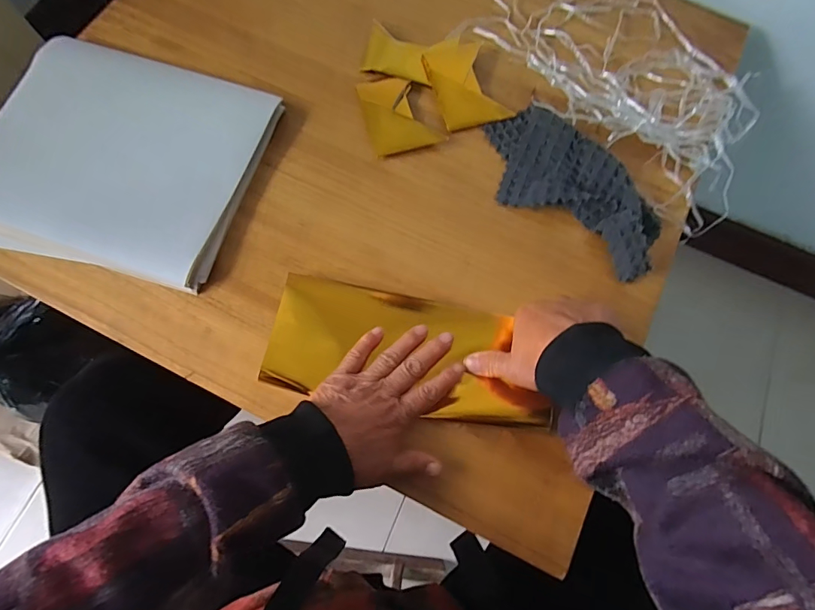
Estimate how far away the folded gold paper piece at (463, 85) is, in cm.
47.1
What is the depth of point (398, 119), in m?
0.46
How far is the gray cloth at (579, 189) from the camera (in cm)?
43.7
